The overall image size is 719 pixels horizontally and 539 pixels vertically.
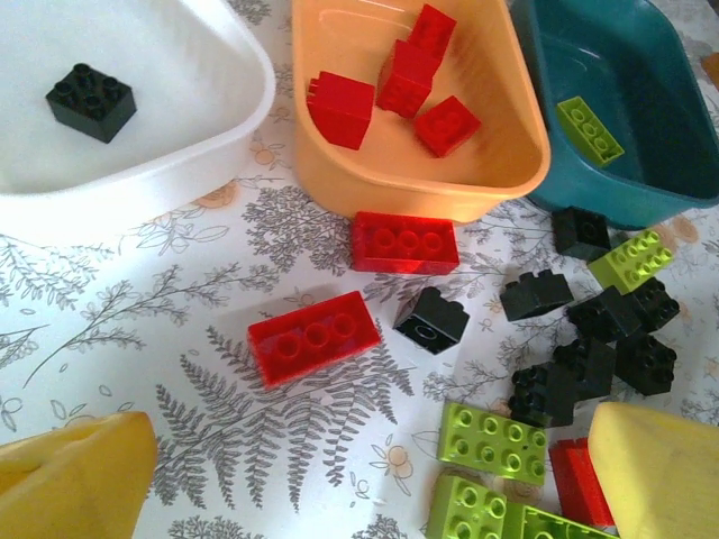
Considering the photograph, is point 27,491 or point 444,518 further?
point 444,518

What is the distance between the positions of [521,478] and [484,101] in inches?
10.36

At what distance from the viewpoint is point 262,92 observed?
0.749 feet

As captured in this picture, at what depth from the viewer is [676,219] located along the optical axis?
1.300 ft

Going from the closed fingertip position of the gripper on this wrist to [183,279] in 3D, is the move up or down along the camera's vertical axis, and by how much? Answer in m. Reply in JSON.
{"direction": "up", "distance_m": 0.029}

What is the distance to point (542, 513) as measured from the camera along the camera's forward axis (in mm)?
225

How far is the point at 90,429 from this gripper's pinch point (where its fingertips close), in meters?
0.055

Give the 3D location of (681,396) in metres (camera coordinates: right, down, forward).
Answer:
(0.230, 0.092, 0.314)

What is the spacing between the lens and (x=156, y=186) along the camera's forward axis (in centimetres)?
20.7

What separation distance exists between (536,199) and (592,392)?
0.148 meters

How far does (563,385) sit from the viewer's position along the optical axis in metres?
0.249

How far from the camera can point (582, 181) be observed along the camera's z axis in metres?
0.294

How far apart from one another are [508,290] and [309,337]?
0.465 feet

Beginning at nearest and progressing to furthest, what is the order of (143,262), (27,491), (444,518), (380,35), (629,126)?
(27,491), (444,518), (143,262), (380,35), (629,126)

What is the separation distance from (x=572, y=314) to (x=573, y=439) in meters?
0.087

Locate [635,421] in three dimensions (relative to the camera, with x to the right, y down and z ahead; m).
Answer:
(0.050, 0.028, 0.079)

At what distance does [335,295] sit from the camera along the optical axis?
263 millimetres

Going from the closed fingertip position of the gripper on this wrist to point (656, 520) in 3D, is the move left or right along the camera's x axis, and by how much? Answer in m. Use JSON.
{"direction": "right", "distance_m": 0.048}

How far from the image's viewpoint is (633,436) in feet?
0.259

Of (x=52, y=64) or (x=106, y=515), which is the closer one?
(x=106, y=515)

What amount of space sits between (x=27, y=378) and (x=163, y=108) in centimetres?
17.3

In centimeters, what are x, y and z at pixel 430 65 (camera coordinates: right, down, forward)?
(4.9, -15.0, 31.9)

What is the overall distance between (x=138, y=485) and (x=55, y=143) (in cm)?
23.4

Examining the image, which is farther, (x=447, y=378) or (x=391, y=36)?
(x=391, y=36)

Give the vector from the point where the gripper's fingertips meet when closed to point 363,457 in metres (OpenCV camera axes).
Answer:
(-0.002, 0.065, 0.137)

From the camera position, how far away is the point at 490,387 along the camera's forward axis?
270 mm

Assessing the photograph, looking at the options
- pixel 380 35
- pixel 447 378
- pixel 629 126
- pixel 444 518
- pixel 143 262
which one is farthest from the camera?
pixel 629 126
